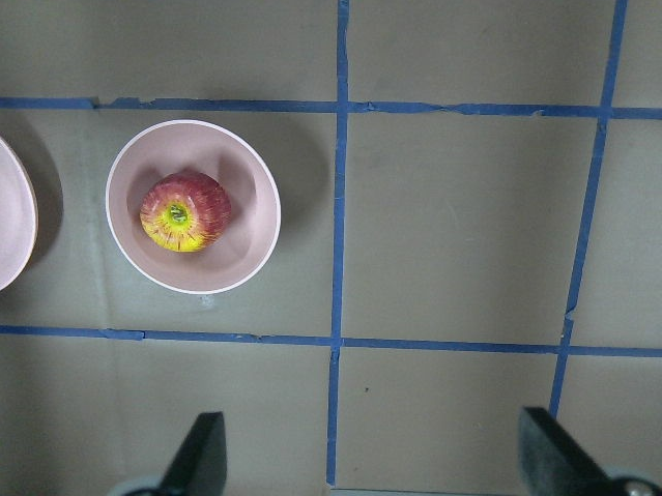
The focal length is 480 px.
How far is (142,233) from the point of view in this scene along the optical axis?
437 millimetres

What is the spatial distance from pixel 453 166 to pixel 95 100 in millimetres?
341

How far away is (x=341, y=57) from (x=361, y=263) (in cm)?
19.5

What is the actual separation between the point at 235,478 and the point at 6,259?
347mm

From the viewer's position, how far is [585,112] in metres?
0.43

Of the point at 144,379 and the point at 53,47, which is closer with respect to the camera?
the point at 53,47

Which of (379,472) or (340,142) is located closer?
(340,142)

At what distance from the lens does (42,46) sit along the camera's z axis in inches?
17.26

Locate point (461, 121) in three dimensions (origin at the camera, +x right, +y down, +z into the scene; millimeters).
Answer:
(120, -116, 436)

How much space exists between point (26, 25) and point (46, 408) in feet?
1.33

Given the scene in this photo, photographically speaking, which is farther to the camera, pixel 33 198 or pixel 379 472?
pixel 379 472

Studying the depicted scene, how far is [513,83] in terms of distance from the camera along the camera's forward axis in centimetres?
42.5

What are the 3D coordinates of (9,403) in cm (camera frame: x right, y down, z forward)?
(-36.8, 17.8, 55.1)

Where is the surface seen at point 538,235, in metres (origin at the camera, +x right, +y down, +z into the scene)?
(0.201, -0.012, 0.462)

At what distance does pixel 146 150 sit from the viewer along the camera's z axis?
414 millimetres

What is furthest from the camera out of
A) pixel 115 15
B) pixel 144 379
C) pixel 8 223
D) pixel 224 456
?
pixel 144 379

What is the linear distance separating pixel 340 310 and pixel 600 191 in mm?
276

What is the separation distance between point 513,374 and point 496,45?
1.078 ft

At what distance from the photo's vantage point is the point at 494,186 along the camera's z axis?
45.1 cm

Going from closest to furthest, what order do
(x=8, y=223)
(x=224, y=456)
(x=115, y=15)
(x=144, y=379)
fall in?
(x=224, y=456)
(x=115, y=15)
(x=8, y=223)
(x=144, y=379)

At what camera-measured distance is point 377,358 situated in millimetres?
510

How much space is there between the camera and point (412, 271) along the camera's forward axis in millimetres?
480

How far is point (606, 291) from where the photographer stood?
0.47 metres
